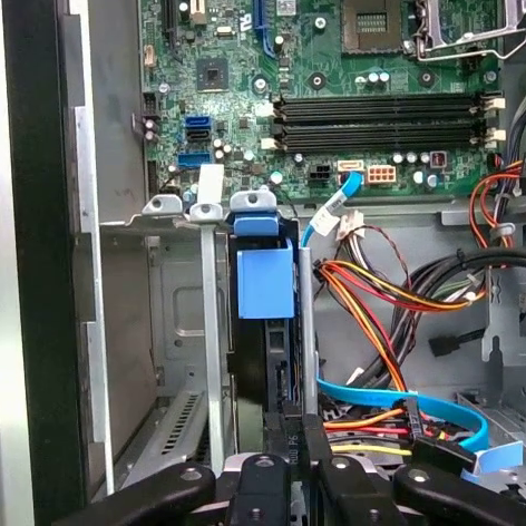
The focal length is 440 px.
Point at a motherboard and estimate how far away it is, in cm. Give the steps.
Position in the image: (299, 90)
Edge pixels: (144, 97), (490, 97)
Apparent size = 490 - 144 = 346 px
True size ≈ 23.2 cm
Distance from the camera = focal length × true size / apparent size = 440 × 23.2 / 346 = 29.5 cm
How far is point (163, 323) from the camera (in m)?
0.325
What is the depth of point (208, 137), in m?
0.298
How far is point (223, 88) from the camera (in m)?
0.303
